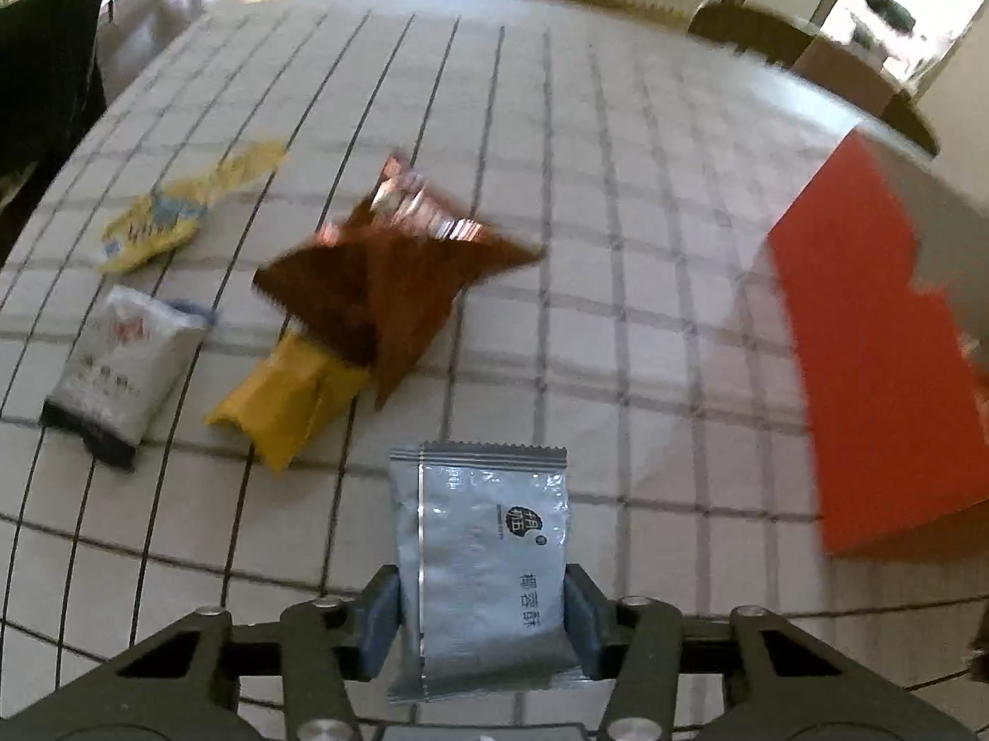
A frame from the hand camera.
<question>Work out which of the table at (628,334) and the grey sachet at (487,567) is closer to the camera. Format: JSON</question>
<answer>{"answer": "grey sachet"}</answer>
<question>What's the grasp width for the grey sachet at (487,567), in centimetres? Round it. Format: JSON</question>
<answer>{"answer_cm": 4}</answer>
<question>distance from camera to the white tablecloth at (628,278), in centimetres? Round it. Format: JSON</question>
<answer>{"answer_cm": 25}</answer>
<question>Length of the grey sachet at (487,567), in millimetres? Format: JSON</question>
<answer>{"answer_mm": 65}</answer>
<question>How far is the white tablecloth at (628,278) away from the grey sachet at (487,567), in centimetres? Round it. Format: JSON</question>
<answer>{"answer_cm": 18}</answer>
